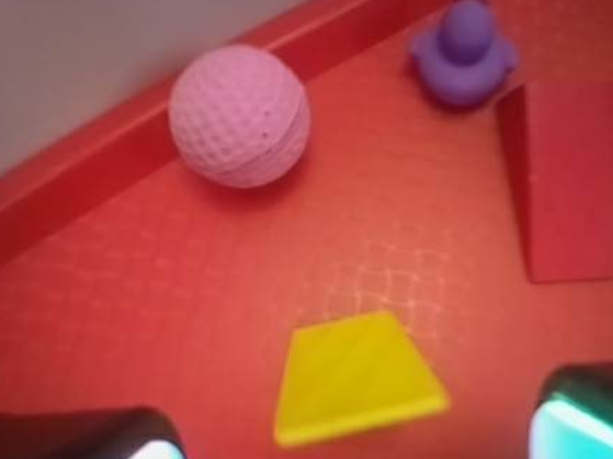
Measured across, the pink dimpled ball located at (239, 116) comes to 37 mm.
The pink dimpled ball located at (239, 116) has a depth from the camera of 115 mm.
